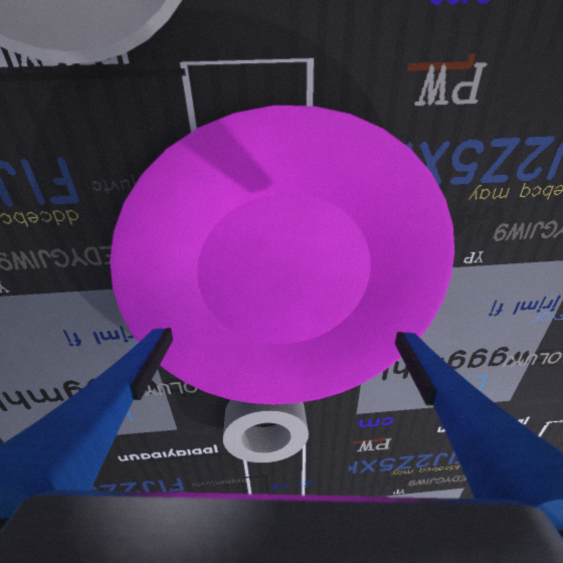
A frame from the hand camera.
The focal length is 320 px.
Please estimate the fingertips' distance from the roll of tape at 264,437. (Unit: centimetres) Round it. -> 12 centimeters, roughly.
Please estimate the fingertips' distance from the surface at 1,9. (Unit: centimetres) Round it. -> 14 centimeters, roughly.
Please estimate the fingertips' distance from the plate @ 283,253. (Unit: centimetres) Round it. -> 4 centimeters, roughly.
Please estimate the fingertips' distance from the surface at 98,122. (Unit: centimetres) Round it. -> 11 centimeters, roughly.
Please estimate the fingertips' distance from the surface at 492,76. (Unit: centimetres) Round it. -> 13 centimeters, roughly.
